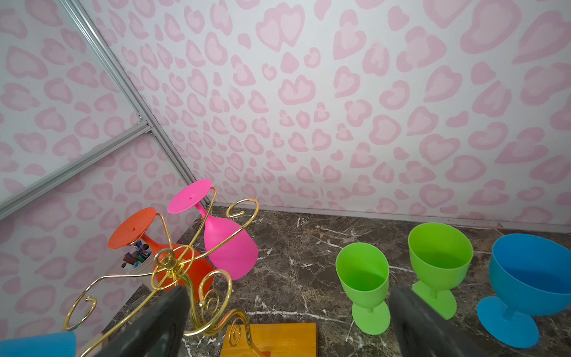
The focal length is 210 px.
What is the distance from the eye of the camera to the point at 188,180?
925 millimetres

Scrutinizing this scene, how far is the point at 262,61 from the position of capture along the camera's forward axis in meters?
0.52

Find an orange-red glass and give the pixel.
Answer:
(132, 227)

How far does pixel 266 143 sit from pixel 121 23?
0.53m

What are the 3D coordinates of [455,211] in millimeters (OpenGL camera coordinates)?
(438, -79, -535)

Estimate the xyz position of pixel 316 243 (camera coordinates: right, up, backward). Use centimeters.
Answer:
(9.1, -17.8, -60.8)

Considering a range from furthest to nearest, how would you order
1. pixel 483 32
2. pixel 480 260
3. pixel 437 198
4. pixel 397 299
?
pixel 437 198 → pixel 480 260 → pixel 483 32 → pixel 397 299

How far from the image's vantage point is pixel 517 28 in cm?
31.8

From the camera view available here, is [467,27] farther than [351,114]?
No

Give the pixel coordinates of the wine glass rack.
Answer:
[171,263]

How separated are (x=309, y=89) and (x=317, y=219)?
0.37 m

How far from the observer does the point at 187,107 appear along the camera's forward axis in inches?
27.62

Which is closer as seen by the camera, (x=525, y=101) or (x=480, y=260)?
(x=525, y=101)

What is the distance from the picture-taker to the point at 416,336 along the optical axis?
7.6cm

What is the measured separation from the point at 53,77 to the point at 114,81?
0.479 ft

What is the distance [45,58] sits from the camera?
22.81 inches

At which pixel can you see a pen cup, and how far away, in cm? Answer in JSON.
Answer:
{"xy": [136, 257], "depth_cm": 65.7}

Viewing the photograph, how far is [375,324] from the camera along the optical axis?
1.363 ft

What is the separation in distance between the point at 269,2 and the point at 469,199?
2.049ft

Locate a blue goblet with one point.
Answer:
(537, 273)

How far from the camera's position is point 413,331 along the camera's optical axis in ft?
0.26

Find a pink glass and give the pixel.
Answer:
(229, 245)
